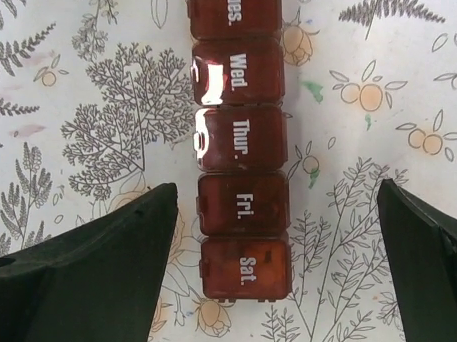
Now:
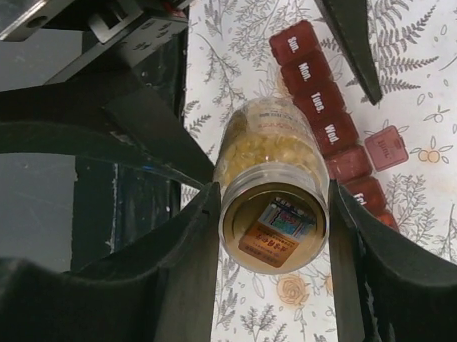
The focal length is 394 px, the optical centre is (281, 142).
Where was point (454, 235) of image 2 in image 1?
hidden
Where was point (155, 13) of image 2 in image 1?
out of view
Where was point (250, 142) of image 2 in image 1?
out of view
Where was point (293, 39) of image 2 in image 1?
out of view
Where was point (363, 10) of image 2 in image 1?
out of view
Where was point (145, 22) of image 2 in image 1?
out of view
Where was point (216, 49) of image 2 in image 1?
out of view
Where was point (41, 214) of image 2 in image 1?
out of view
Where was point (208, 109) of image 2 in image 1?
out of view
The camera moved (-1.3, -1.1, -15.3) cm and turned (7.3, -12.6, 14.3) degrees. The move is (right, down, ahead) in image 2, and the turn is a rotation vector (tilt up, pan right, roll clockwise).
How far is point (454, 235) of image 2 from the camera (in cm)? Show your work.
In image 1: hidden, so can't triangulate
Depth by eye ≈ 31.1 cm
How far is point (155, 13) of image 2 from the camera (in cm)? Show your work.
In image 1: out of view, so can't triangulate
Depth by eye ≈ 15.2 cm
